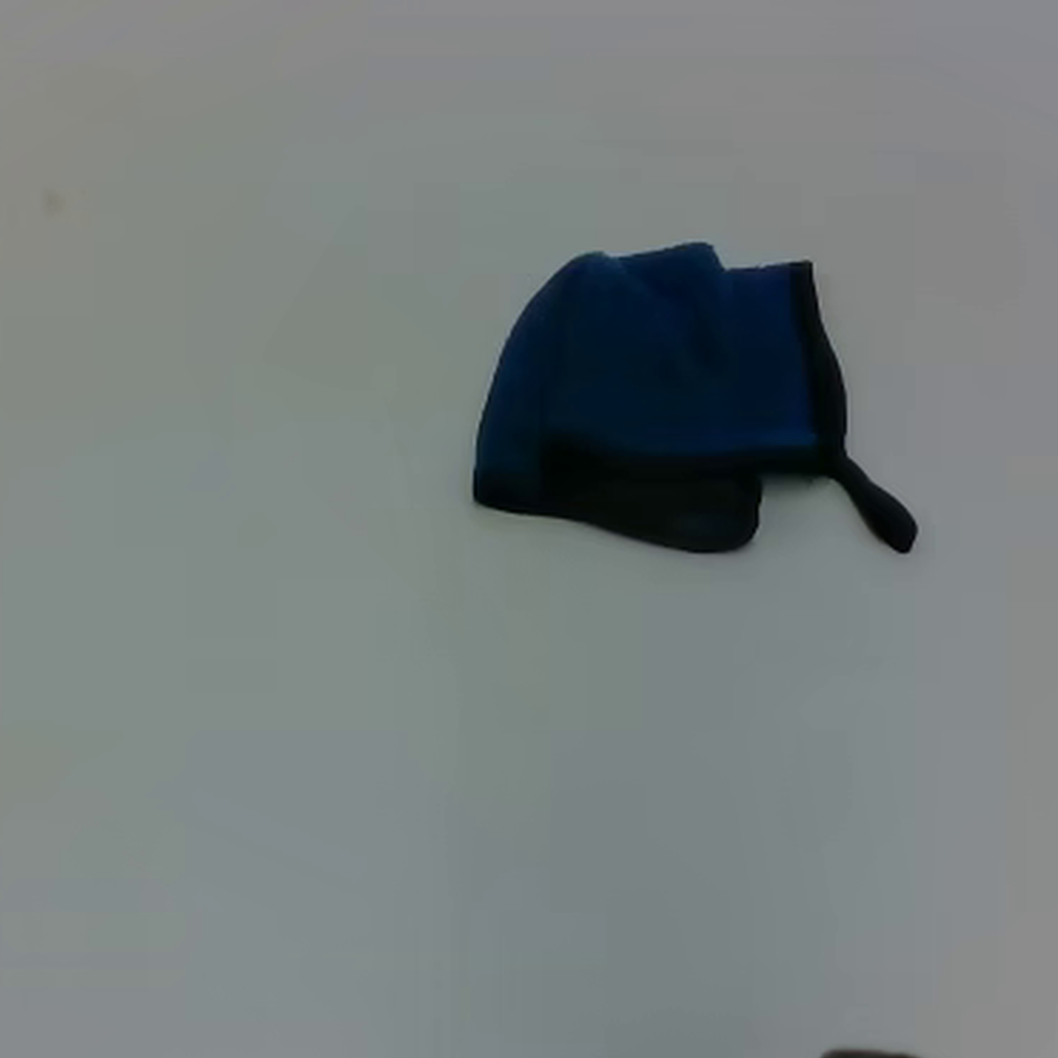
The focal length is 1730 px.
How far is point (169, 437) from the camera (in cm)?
62.5
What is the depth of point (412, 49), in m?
0.74
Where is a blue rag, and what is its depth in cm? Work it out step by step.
Location: (663, 377)
Edges: (492, 395), (846, 399)
Span in pixels = sqrt((846 - 492)**2 + (399 - 395)**2) = 354 px
Physical span ~ 12.5 cm
Distance = focal length * physical span / span in pixels = 1730 * 12.5 / 354 = 61.1 cm
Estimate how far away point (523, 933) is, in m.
0.52
